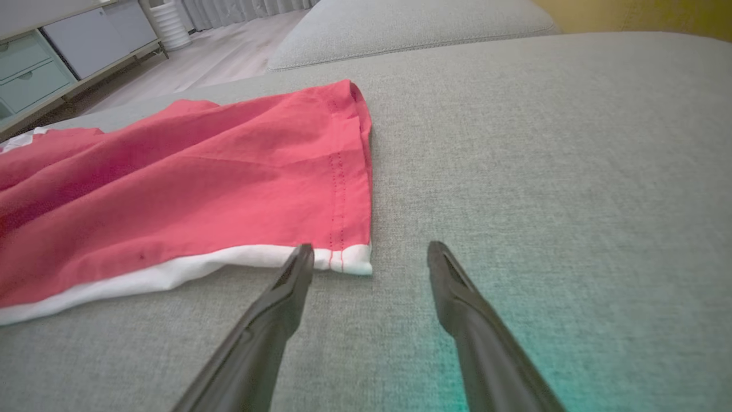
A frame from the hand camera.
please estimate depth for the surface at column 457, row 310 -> 7.7 cm
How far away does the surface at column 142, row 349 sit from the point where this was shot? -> 11.6 cm
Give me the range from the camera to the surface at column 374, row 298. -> 11.3 cm
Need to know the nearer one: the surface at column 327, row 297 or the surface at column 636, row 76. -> the surface at column 327, row 297
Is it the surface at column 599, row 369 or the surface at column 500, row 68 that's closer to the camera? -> the surface at column 599, row 369
